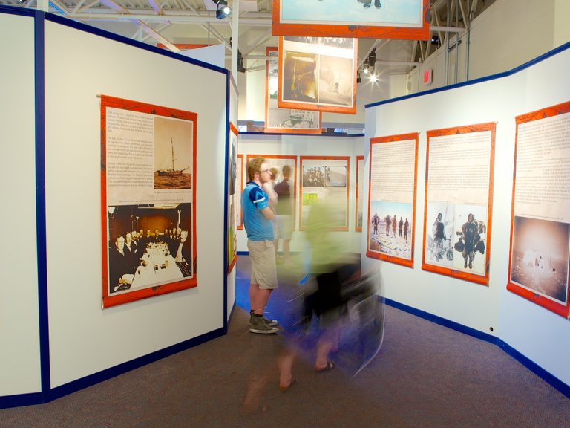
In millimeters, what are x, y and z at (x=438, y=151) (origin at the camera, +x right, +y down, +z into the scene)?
(1945, -785, 4961)

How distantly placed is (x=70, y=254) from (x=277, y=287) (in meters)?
3.67

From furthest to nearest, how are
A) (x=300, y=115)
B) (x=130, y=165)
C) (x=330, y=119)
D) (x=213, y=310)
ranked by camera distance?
(x=330, y=119)
(x=300, y=115)
(x=213, y=310)
(x=130, y=165)

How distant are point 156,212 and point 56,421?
1.74 meters

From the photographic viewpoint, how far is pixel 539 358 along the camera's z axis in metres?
3.47

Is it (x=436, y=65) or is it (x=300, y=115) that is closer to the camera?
(x=300, y=115)

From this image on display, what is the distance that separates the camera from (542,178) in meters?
3.50

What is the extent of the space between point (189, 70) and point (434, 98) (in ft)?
9.94

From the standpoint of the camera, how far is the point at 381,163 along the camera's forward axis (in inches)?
231

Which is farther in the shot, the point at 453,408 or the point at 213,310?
the point at 213,310

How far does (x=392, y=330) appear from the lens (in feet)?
15.4

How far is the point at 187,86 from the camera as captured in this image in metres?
4.04

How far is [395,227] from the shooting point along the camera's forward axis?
5.59 meters

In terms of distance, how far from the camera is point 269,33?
11941 mm

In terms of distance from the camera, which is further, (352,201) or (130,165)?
(352,201)

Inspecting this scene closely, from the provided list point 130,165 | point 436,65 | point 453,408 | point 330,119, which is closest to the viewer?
point 453,408

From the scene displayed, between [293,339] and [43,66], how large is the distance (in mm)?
3303

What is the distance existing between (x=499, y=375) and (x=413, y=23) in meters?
3.42

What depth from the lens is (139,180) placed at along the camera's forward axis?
3652mm

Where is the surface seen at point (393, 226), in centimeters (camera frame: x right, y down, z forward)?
(155, 17, 562)

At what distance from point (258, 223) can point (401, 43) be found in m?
11.1

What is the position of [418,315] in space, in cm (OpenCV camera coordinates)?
(179, 135, 524)

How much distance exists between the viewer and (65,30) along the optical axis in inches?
125
